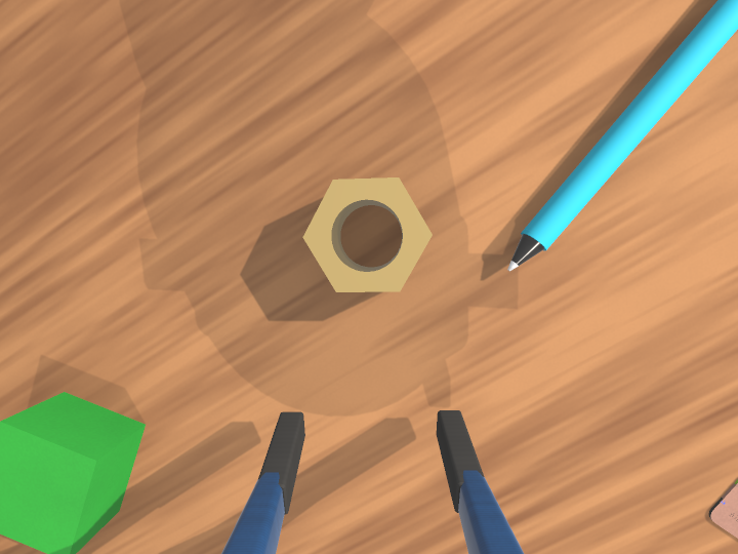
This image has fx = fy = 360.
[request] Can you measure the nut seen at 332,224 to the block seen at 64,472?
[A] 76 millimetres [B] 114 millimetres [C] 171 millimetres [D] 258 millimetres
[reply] B
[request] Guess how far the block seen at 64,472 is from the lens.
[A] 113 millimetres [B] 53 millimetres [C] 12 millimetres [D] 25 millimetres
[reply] A
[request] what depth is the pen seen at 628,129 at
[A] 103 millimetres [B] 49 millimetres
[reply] A
